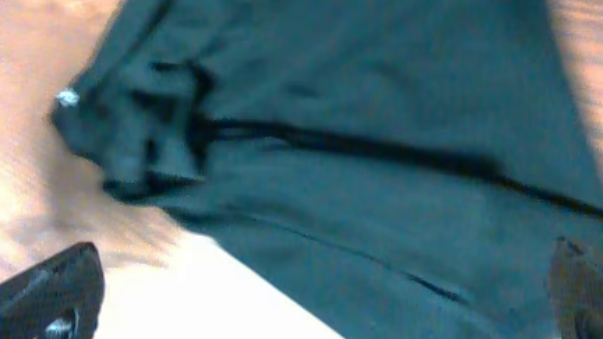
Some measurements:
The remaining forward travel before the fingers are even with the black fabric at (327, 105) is 239 mm.
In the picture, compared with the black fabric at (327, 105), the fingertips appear lower.
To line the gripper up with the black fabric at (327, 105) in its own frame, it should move 3 mm right and 66 mm down.
